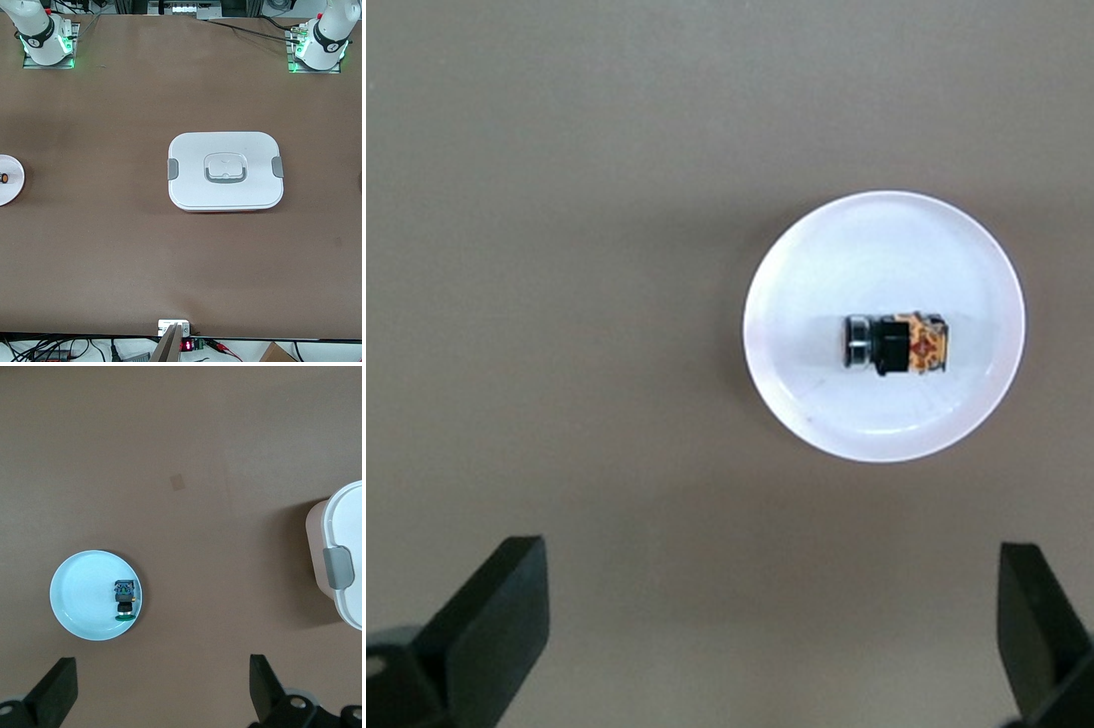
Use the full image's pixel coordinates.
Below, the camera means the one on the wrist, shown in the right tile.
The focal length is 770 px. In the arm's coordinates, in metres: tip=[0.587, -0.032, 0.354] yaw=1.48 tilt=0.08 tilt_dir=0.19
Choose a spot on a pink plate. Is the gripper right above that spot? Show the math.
Pink plate: pixel (828, 398)
Spot straight below the gripper: (796, 271)
Error right in the image ~ 0.020 m
Error up in the image ~ -0.090 m
Image right, in the arm's axes = (cos(yaw), sin(yaw)) = (cos(1.48), sin(1.48)) = (0.091, 0.996)
Image up, in the arm's axes = (-sin(yaw), cos(yaw)) = (-0.996, 0.091)
Move = error right * image right + error up * image up = 0.020 * (0.091, 0.996) + (-0.090) * (-0.996, 0.091) = (0.091, 0.012) m
Goal = tip + move = (0.587, -0.032) + (0.091, 0.012) = (0.678, -0.020) m
Length of the move = sqrt(0.091**2 + 0.012**2) = 0.092 m
Lined up (within 0.02 m)? 0.092 >= 0.02, so no
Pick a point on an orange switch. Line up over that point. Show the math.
Orange switch: pixel (899, 341)
Spot straight below the gripper: (796, 271)
Error right in the image ~ 0.066 m
Error up in the image ~ -0.042 m
Image right, in the arm's axes = (cos(yaw), sin(yaw)) = (cos(1.48), sin(1.48)) = (0.091, 0.996)
Image up, in the arm's axes = (-sin(yaw), cos(yaw)) = (-0.996, 0.091)
Move = error right * image right + error up * image up = 0.066 * (0.091, 0.996) + (-0.042) * (-0.996, 0.091) = (0.048, 0.062) m
Goal = tip + move = (0.587, -0.032) + (0.048, 0.062) = (0.635, 0.030) m
Length of the move = sqrt(0.048**2 + 0.062**2) = 0.078 m
Already lined up (within 0.02 m)? 0.078 >= 0.02, so no
